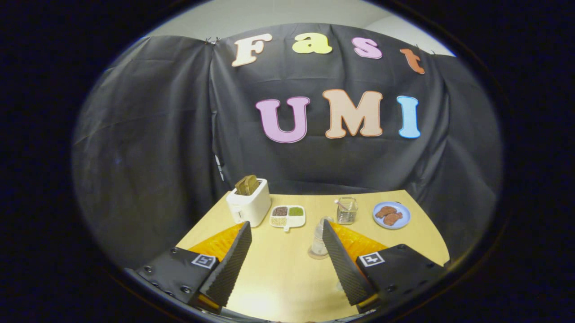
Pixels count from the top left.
Question: What is the true 3D distance from point (356, 188) to the white toaster at (249, 207)? (in inches)
Answer: 27.3 in.

Question: Work out how far the blue plate at (391, 214) is from the camera's viewpoint. (in inches)
Answer: 21.4 in.

Question: Please report the distance between the lens and the wooden table at (283, 269). (in inches)
Answer: 14.2 in.

Question: Range to the white toaster at (249, 207)? (in inches)
Answer: 20.0 in.

Question: Report the depth value at point (225, 85). (in inches)
Answer: 28.7 in.

Question: Looking at this photo, what's the depth of point (374, 80)? (in inches)
Answer: 24.2 in.

Question: What is the distance between the camera and point (250, 267)? (in inches)
Answer: 14.2 in.

